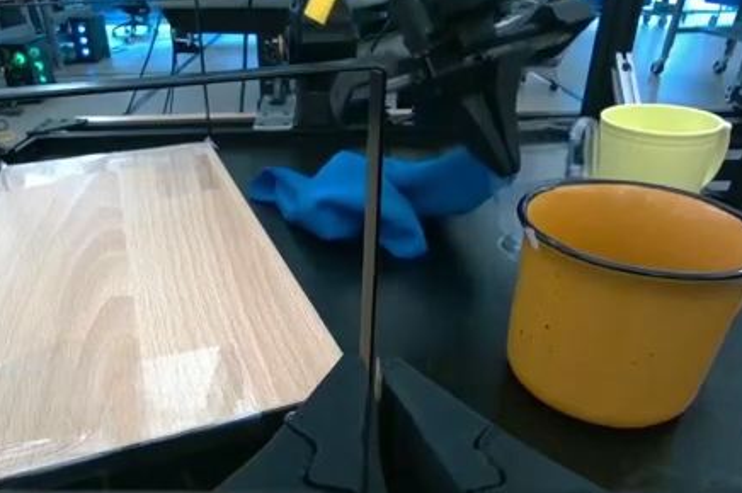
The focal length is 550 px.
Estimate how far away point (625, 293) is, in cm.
24.2
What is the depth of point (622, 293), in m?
0.24
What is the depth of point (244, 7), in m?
1.04
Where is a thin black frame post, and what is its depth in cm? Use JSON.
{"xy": [620, 7], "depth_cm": 66.6}
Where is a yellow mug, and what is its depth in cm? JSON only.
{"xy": [693, 255], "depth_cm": 28.6}
